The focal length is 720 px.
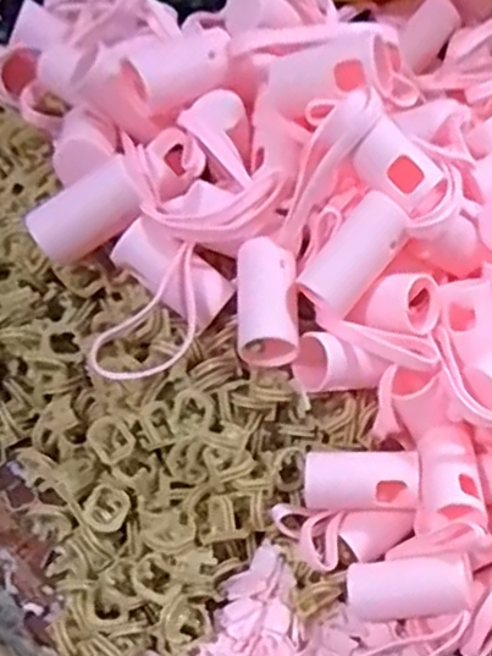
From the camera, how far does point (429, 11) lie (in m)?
0.577

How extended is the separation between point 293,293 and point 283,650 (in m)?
0.190

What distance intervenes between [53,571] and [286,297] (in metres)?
0.200

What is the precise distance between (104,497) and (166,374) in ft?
0.248

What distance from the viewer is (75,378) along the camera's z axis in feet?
1.465

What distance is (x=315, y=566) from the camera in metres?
0.379

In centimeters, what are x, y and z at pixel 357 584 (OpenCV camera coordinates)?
(5.7, 13.2, 35.5)

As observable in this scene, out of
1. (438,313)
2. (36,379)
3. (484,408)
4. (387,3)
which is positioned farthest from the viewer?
(387,3)

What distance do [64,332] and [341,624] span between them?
0.234 metres

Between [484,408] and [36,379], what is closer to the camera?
[484,408]

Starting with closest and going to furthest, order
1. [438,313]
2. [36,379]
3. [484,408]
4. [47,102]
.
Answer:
[484,408] → [438,313] → [36,379] → [47,102]

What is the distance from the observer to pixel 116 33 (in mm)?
537

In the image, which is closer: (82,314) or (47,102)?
(82,314)

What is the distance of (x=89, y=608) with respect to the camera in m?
0.380

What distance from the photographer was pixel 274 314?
0.384 m

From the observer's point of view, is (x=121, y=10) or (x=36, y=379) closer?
(x=36, y=379)

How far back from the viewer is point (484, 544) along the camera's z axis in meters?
0.350

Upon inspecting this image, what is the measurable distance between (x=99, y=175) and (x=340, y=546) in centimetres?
23.2

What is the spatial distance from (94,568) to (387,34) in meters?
0.347

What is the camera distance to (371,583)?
35.1 centimetres

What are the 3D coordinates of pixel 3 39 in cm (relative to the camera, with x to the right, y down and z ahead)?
(-15.7, -18.5, 57.2)

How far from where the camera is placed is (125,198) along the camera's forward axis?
415mm

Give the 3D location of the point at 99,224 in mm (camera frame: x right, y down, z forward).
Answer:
(-74, -51, 420)
